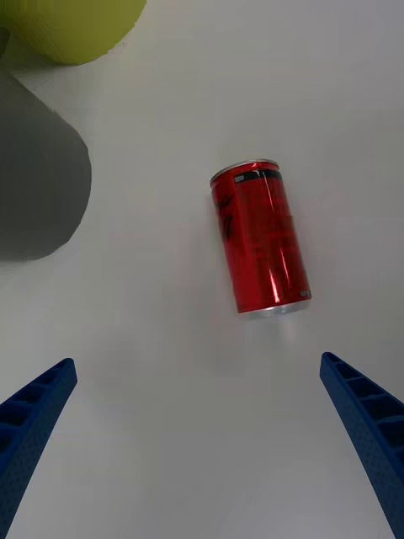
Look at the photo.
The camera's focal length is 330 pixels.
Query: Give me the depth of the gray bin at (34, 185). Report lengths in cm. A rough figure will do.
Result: 26
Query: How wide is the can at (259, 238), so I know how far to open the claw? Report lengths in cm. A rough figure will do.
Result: 5
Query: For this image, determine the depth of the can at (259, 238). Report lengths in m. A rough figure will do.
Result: 0.22
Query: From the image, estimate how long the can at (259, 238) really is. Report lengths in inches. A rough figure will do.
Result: 4
